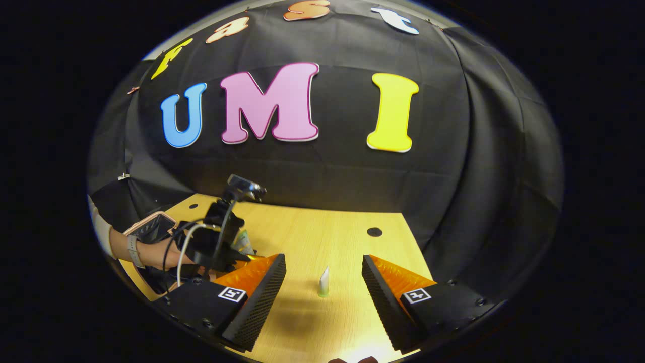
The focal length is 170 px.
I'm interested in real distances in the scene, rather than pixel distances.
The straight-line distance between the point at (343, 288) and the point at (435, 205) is 54.1 cm.
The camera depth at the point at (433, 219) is 60.5 cm.
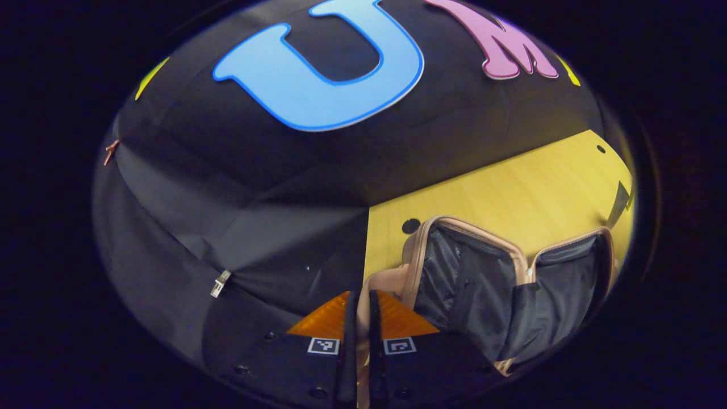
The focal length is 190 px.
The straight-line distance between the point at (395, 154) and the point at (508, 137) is 31.8 cm.
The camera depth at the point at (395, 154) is 38.7 cm.
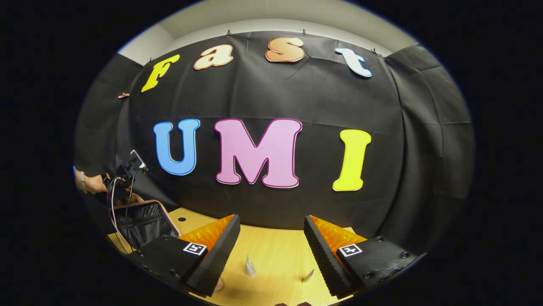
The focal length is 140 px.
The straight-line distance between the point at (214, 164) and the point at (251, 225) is 42.5 cm.
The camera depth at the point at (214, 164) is 55.6 cm.
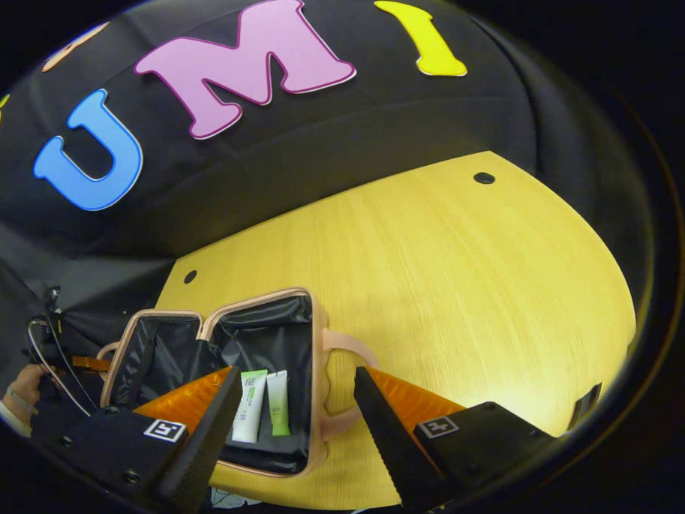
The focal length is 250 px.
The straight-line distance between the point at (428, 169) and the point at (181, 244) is 75.8 cm.
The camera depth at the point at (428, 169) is 58.4 cm.
